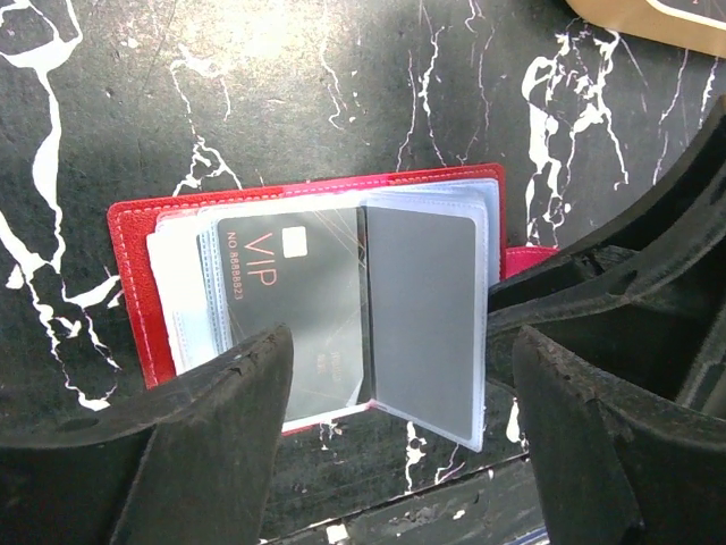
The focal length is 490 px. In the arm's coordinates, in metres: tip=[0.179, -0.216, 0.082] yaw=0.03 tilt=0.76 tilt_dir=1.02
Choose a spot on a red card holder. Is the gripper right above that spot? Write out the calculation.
Red card holder: at (132, 216)
Spot straight below the gripper: (340, 291)
Error right in the picture: about -0.069 m
Error up in the picture: about 0.033 m
Picture right, in the arm's axes = (cos(yaw), sin(yaw)) = (cos(0.03), sin(0.03)) = (1.000, 0.030)
Picture up, in the arm's axes = (-sin(yaw), cos(yaw)) = (-0.030, 1.000)
Move = error right * picture right + error up * picture up = -0.069 * (1.000, 0.030) + 0.033 * (-0.030, 1.000) = (-0.070, 0.031) m
New position = tip + move = (0.179, -0.216) + (-0.070, 0.031) = (0.109, -0.185) m
Distance to move = sqrt((-0.070)^2 + 0.031^2) = 0.077 m
Lined up (within 0.02 m)? 0.077 >= 0.02, so no
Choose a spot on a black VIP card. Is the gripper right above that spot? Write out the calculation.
Black VIP card: at (292, 254)
Spot straight below the gripper: (340, 291)
Error right in the picture: about -0.019 m
Error up in the picture: about 0.017 m
Picture right, in the arm's axes = (cos(yaw), sin(yaw)) = (cos(0.03), sin(0.03)) = (1.000, 0.030)
Picture up, in the arm's axes = (-sin(yaw), cos(yaw)) = (-0.030, 1.000)
Move = error right * picture right + error up * picture up = -0.019 * (1.000, 0.030) + 0.017 * (-0.030, 1.000) = (-0.020, 0.016) m
New position = tip + move = (0.179, -0.216) + (-0.020, 0.016) = (0.159, -0.200) m
Distance to move = sqrt((-0.020)^2 + 0.016^2) = 0.026 m
Lined up (within 0.02 m)? 0.026 >= 0.02, so no
